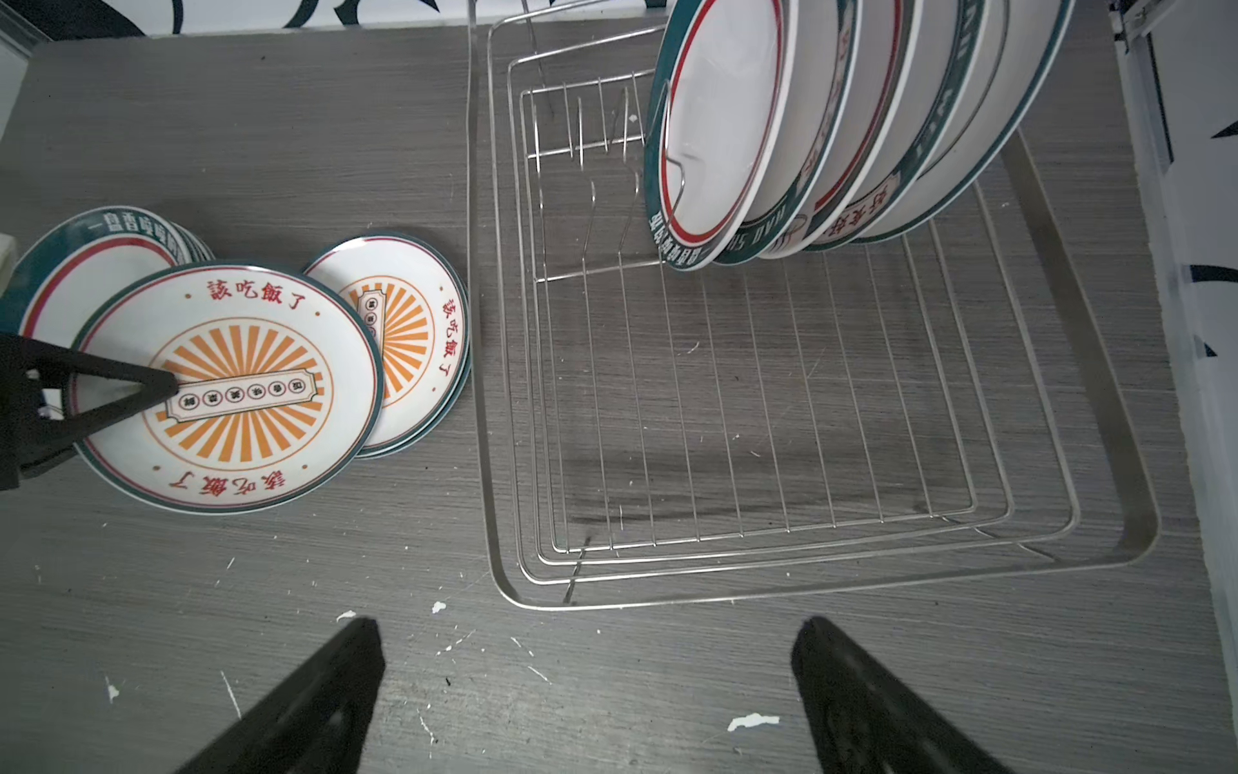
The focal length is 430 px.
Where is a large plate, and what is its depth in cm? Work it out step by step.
Pixel: (268, 350)
Edges: (226, 265), (231, 513)
Apparent size = √((231 - 226)² + (513 - 265)²) = 248 px
Physical size ≈ 17.3 cm
Depth = focal length · physical size / apparent size = 430 · 17.3 / 248 = 30.0 cm
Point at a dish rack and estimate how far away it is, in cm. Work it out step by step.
Pixel: (763, 428)
Edges: (470, 313), (1074, 269)
Apparent size = √((1074 - 470)² + (313 - 269)²) = 606 px
Physical size ≈ 46.5 cm
Depth = focal length · physical size / apparent size = 430 · 46.5 / 606 = 33.0 cm
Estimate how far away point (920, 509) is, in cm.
30.2
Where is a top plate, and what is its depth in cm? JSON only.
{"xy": [728, 44], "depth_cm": 25.9}
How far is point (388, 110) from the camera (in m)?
0.430
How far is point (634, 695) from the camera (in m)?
0.302
